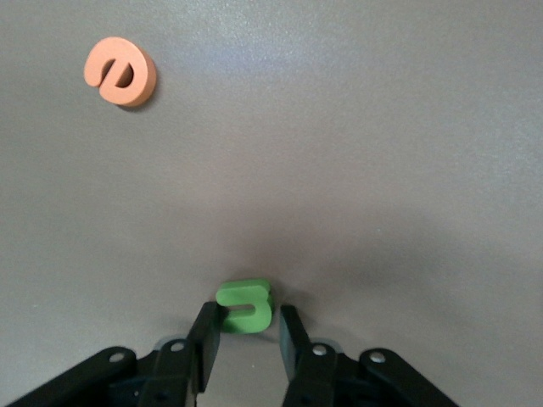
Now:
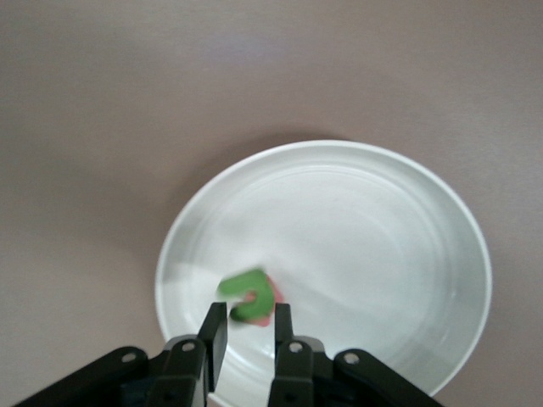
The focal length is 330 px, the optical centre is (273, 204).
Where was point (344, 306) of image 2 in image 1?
out of view
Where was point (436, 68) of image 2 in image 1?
out of view
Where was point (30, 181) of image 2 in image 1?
[400, 143]
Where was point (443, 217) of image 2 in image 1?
out of view
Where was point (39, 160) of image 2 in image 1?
[422, 109]
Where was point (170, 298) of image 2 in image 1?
out of view
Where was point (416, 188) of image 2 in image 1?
out of view
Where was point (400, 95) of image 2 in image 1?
out of view
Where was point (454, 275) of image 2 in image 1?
out of view
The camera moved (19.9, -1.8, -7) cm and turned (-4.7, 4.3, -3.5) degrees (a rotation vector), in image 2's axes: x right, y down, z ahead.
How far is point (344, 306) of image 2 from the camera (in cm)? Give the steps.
In image 1: out of view, so can't triangulate
Depth by eye: about 21.8 cm
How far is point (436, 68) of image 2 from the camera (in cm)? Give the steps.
In image 1: out of view, so can't triangulate
Depth by eye: about 18.2 cm
